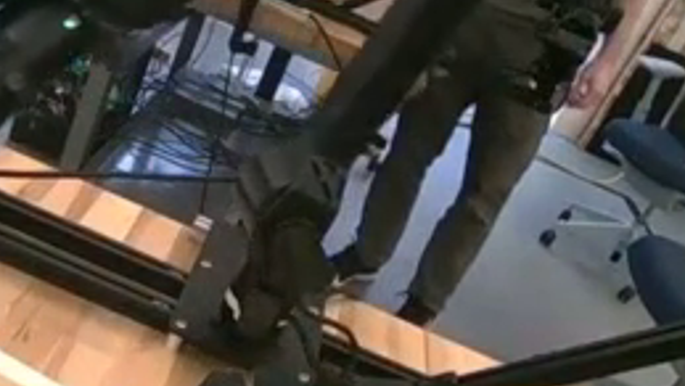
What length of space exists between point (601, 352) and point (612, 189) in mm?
3685

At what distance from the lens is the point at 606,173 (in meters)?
4.327

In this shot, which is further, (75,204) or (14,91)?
(75,204)

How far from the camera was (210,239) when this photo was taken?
0.788 metres

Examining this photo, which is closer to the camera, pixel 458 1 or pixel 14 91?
pixel 14 91

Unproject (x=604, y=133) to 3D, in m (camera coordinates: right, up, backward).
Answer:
(1.087, 0.244, -3.954)

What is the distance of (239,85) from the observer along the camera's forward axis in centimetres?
332.2

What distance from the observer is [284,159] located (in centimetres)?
65.6

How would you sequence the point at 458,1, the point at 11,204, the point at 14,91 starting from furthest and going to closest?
the point at 11,204
the point at 458,1
the point at 14,91

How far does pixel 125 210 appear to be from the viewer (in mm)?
838

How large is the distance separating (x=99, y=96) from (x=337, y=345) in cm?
148.6

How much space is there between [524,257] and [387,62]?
288.5 cm

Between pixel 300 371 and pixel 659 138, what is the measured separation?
3.258 metres

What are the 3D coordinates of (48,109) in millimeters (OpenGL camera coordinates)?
(-901, 260, -2547)

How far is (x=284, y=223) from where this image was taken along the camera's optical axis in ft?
2.118

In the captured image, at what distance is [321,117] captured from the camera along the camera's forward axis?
65.4 centimetres

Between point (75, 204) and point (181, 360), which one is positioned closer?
point (181, 360)

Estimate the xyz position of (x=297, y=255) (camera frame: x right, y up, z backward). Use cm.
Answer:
(-3.6, -4.8, -66.0)

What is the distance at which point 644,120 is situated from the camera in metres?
3.886

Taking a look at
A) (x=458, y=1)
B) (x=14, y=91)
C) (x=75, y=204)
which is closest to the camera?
(x=14, y=91)

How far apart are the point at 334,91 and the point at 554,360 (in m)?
0.267

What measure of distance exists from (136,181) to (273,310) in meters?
1.815

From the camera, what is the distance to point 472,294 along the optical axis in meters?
2.944
